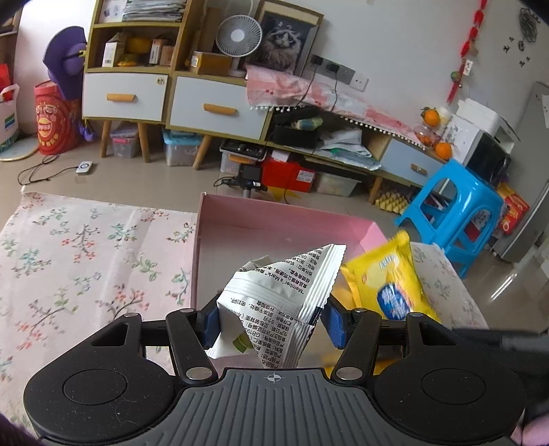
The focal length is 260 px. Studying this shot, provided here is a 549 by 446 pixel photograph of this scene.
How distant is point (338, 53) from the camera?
95.2cm

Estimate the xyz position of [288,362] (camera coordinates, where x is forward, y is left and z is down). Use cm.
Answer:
(11.3, -0.6, 6.0)

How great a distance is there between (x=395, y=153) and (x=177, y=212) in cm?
104.7

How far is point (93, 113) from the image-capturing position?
2.390 ft

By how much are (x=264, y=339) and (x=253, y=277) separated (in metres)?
0.030

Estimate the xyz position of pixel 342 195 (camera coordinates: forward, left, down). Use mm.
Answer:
(1220, -328, -203)

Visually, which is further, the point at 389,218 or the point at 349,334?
the point at 389,218

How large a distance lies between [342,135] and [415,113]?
56.3 cm

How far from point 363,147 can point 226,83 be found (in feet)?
2.182

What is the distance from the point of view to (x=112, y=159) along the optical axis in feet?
2.994

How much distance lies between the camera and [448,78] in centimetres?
100.7

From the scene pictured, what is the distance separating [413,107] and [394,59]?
29.2 centimetres

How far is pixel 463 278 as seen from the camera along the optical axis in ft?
3.452

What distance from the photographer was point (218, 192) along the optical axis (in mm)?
954

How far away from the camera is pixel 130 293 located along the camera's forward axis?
8.53 inches

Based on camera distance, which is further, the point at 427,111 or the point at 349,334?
the point at 427,111

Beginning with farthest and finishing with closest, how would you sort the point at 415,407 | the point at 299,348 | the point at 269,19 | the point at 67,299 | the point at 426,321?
the point at 269,19, the point at 67,299, the point at 299,348, the point at 426,321, the point at 415,407

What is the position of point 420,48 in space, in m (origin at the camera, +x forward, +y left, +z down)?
(0.911, -0.766, -0.990)

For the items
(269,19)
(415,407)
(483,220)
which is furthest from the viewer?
(483,220)

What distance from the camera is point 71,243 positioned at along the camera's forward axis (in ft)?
0.745

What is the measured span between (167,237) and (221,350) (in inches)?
7.80

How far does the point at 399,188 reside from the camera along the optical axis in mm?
1323

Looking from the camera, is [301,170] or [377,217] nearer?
[301,170]
